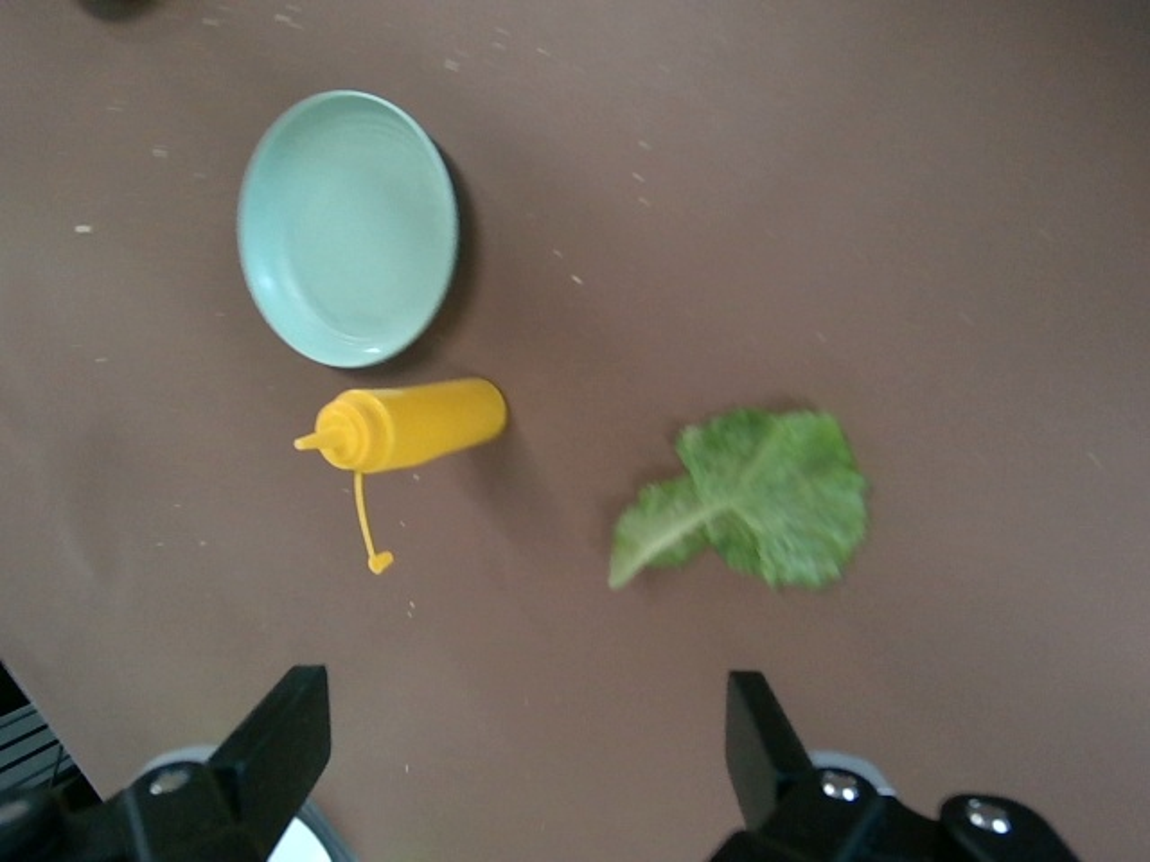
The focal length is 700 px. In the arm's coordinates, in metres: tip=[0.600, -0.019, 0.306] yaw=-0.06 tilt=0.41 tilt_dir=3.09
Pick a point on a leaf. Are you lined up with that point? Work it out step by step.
Leaf: pixel (773, 489)
Spot straight below the gripper: (744, 477)
Error right in the image ≈ 0.017 m
Error up in the image ≈ -0.006 m
Image right, in the arm's axes = (cos(yaw), sin(yaw)) = (cos(-0.06), sin(-0.06)) = (0.998, -0.060)
Image up, in the arm's axes = (-sin(yaw), cos(yaw)) = (0.060, 0.998)
Move = error right * image right + error up * image up = 0.017 * (0.998, -0.060) + (-0.006) * (0.060, 0.998) = (0.017, -0.007) m
Target = tip + move = (0.600, -0.019) + (0.017, -0.007) = (0.617, -0.026) m
Distance to move = sqrt(0.017^2 + (-0.007)^2) = 0.018 m
Lined up (within 0.02 m)? 0.018 < 0.02, so yes
